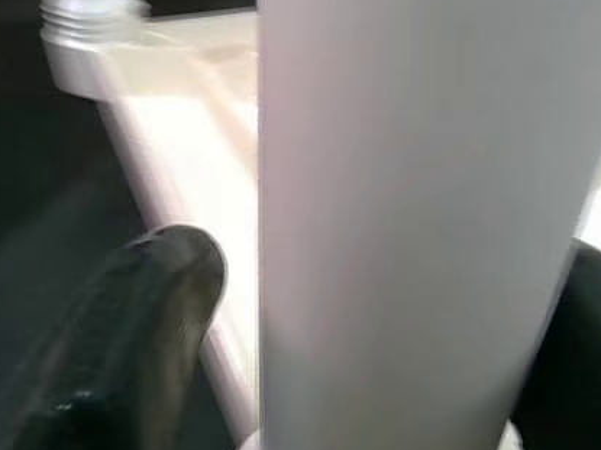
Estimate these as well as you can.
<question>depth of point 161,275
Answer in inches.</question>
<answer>roughly 3in</answer>
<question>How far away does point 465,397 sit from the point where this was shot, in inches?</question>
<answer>roughly 3in</answer>
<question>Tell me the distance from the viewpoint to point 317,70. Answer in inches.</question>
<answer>roughly 2in</answer>
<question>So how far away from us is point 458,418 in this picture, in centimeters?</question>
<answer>roughly 7cm</answer>
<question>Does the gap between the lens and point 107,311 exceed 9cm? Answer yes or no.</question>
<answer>no</answer>
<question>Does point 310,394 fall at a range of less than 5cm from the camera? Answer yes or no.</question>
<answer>no</answer>
